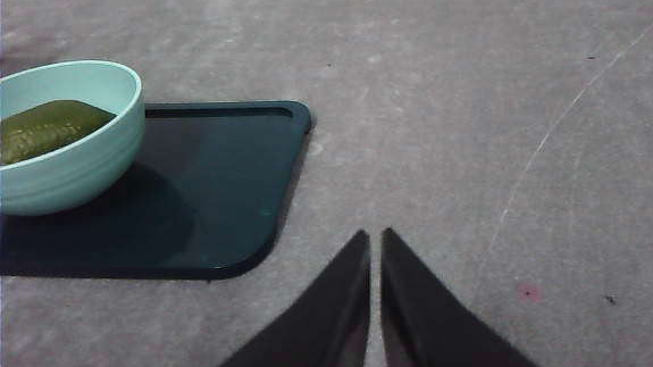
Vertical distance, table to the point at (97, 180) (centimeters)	3.0
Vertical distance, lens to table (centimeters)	21.0
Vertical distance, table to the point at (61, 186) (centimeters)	3.8
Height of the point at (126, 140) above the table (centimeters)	4.3
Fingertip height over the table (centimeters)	11.6
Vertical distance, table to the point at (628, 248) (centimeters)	0.0
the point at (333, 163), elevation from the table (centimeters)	0.0
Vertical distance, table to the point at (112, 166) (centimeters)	3.3
